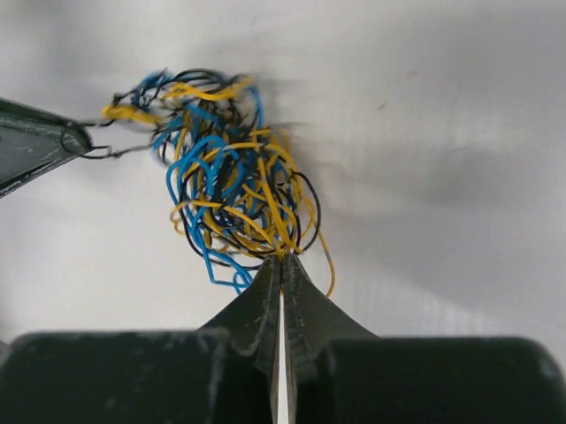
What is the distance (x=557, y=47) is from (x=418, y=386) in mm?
143

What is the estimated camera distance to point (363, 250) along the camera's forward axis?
178 mm

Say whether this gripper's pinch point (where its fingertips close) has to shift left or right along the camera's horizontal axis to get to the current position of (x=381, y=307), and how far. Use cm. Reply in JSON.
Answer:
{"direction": "right", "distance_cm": 4.6}

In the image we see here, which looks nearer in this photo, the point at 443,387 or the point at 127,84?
the point at 443,387

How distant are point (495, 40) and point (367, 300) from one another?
0.392 feet

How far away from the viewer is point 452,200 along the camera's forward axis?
15.3 cm

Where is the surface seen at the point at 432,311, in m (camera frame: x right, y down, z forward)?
(0.066, 0.044, 0.166)

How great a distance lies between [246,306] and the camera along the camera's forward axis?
3.60 inches

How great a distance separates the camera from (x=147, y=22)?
0.226 meters

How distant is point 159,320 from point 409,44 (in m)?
0.235

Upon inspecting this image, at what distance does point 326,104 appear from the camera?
0.175 m

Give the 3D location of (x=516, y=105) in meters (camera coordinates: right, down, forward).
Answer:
(0.084, -0.038, 0.135)

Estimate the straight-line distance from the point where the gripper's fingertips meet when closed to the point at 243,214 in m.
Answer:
0.031

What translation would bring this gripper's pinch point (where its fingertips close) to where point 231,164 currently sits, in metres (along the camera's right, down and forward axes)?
(-0.022, -0.039, 0.014)

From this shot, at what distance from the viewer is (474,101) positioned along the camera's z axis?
142 mm

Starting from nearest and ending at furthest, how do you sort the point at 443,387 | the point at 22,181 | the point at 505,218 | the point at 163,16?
the point at 443,387 → the point at 505,218 → the point at 22,181 → the point at 163,16

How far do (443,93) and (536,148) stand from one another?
39 millimetres

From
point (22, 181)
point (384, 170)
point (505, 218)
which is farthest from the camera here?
point (22, 181)

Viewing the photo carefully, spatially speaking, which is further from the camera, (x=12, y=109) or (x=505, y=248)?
(x=12, y=109)

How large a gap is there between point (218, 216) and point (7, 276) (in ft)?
1.192

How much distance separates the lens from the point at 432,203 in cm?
15.7

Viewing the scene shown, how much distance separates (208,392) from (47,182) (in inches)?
13.97

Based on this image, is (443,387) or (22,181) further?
(22,181)

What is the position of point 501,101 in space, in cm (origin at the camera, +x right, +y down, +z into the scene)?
(8.0, -4.0, 13.8)

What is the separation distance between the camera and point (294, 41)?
177mm

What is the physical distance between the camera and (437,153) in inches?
6.01

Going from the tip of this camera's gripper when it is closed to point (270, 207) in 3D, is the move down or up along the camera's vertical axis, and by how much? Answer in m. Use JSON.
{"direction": "up", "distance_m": 0.021}
